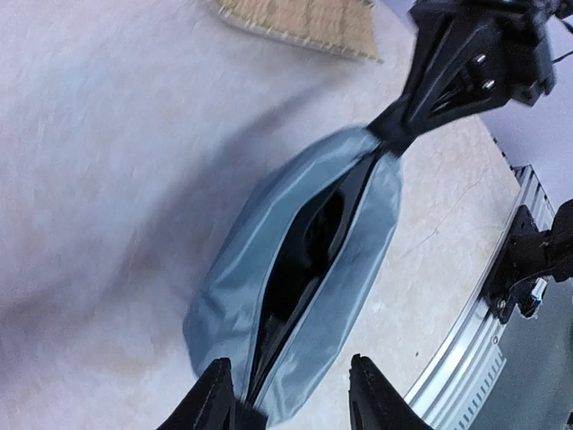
depth diff the spot at pixel (x=142, y=27) - the spot at pixel (x=332, y=160) - 8.4 cm
depth diff the spot at pixel (x=436, y=263) - the spot at pixel (x=334, y=143) - 13.9 cm
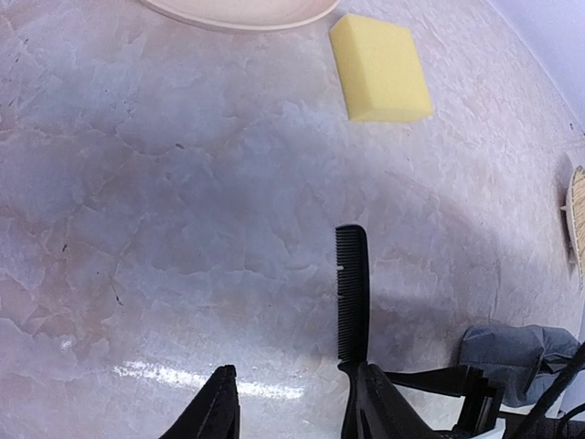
depth diff the spot at pixel (x=495, y=112) - the spot at pixel (x=455, y=393) - 17.0 cm
